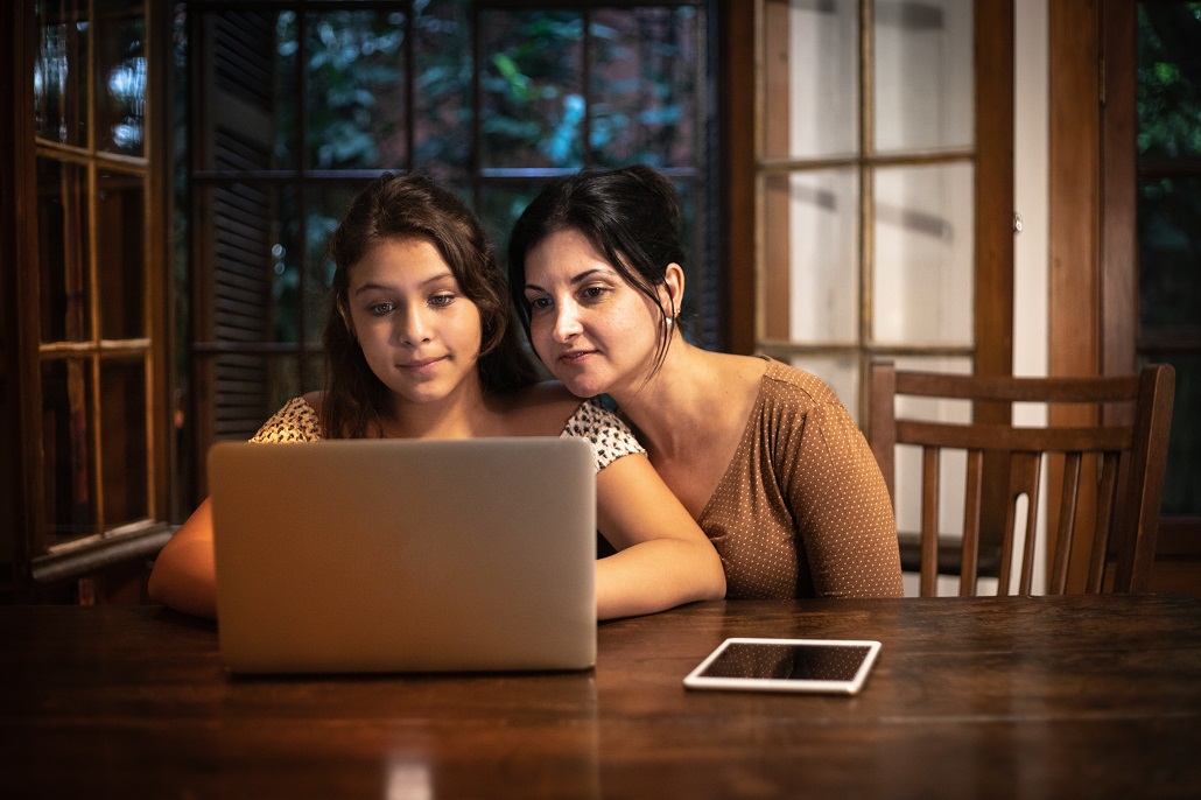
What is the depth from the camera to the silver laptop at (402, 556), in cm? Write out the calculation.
Opposite edges: (215, 559), (595, 554)
True size across the line of sight ≈ 30.3 cm
Size in the image = √((595 − 215)² + (559 − 554)²) = 380 px
Focal length ≈ 1120 px
Depth = focal length × true size / size in the image = 1120 × 30.3 / 380 = 89.3 cm
